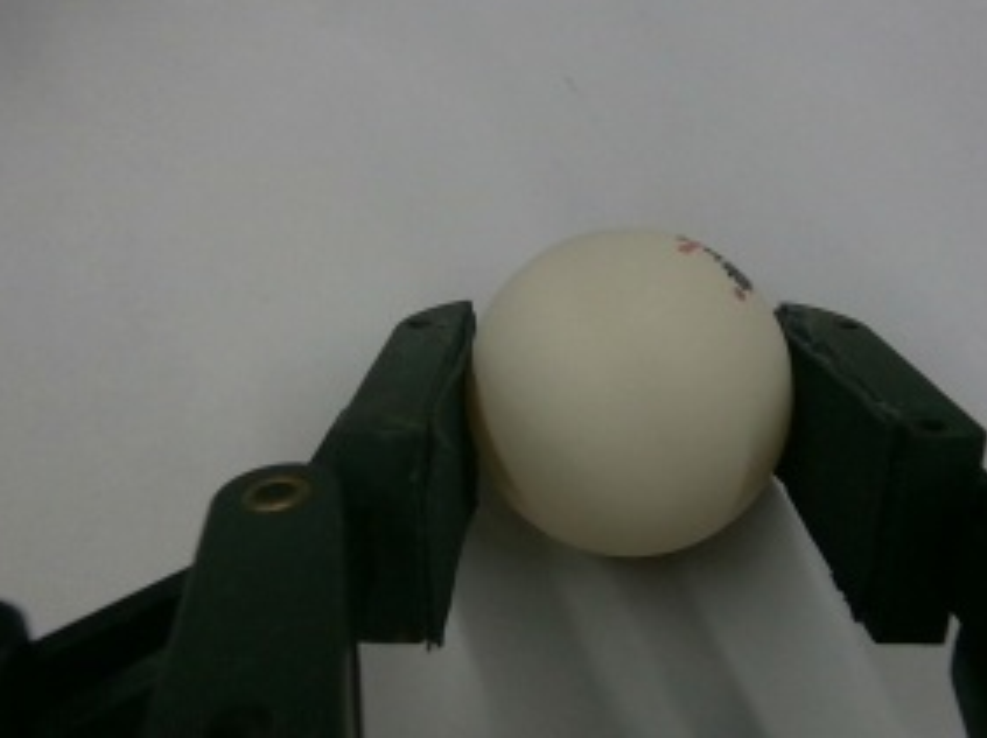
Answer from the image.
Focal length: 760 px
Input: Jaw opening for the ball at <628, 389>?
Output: 0.035 metres
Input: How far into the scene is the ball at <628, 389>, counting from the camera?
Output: 0.076 metres
